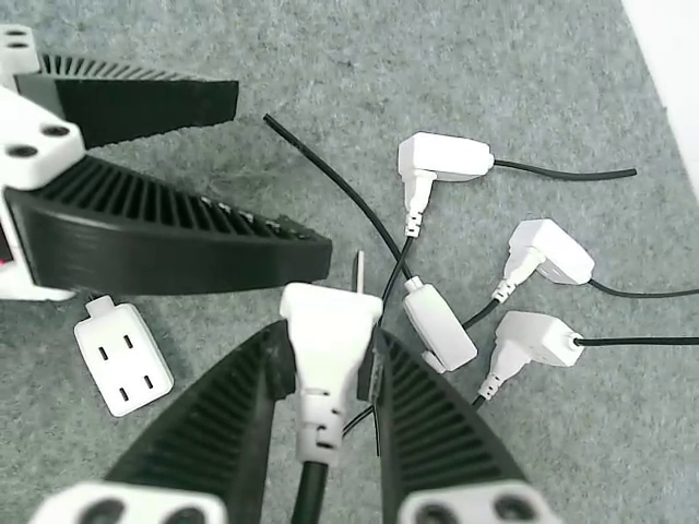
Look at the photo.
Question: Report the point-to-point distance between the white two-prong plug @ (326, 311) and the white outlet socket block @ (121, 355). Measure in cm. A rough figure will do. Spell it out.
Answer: Sixteen centimetres

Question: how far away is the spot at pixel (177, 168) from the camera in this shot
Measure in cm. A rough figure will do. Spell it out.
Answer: Twenty-seven centimetres

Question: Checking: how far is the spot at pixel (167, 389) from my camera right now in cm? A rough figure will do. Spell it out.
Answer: Twenty-five centimetres

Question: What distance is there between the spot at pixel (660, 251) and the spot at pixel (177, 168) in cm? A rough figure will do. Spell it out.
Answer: Thirty-four centimetres

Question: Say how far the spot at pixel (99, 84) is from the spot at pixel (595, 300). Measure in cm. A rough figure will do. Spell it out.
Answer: Thirty-three centimetres

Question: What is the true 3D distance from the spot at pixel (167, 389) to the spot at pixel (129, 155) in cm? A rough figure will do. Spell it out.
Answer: Twelve centimetres

